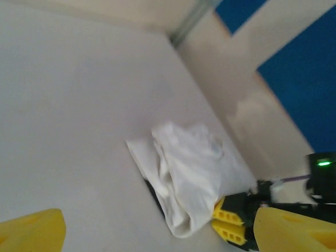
Should the TCP slide left or right to align with the t-shirt at (191, 171)? Tell me briefly. Hmm, right.
Does the TCP fall short of the t-shirt at (191, 171) after 17 inches along its heading? (Y/N) N.
